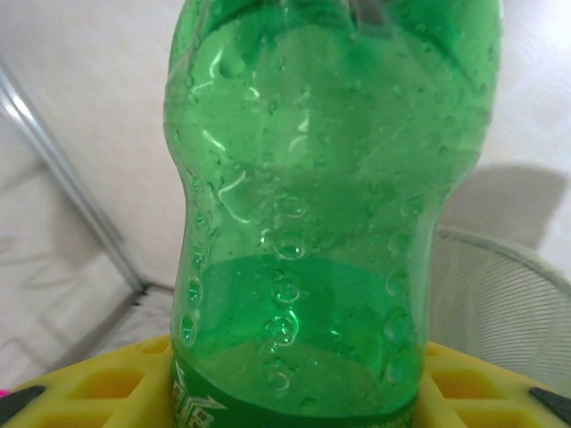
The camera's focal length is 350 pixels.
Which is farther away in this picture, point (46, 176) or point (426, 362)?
Point (46, 176)
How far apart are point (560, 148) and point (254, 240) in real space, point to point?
32.0 cm
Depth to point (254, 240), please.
6.1 cm
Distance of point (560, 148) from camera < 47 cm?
Yes
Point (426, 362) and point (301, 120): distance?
5.6 cm
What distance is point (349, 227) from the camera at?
6.1 cm
